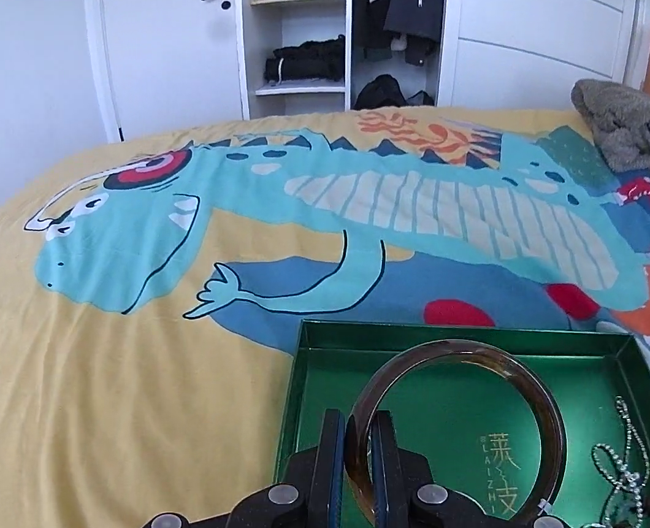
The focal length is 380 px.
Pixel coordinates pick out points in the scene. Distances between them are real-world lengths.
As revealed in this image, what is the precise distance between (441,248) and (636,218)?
14.48 inches

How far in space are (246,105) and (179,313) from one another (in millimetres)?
1197

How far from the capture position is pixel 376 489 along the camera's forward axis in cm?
7.6

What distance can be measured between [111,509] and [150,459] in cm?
5.1

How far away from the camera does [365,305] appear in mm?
335

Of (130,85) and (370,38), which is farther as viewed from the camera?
(130,85)

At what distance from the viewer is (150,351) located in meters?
0.305

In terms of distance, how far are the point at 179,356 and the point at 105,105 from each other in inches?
90.89

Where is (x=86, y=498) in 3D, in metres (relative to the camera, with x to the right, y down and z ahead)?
(-0.180, 0.159, 0.195)

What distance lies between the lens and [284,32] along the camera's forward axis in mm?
1575

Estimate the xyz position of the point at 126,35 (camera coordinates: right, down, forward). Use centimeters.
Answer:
(-113.9, -134.5, 165.0)

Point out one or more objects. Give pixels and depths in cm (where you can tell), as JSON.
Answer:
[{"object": "brown translucent bangle", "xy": [462, 431]}, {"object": "green metal tray", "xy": [315, 370], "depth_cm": 28.4}]

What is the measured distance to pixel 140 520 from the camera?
7.38 inches

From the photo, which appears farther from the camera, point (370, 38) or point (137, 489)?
point (370, 38)

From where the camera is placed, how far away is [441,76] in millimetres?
1185

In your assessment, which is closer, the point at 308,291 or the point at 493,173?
the point at 308,291

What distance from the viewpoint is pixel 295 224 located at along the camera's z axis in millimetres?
455

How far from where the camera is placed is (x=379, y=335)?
0.937ft
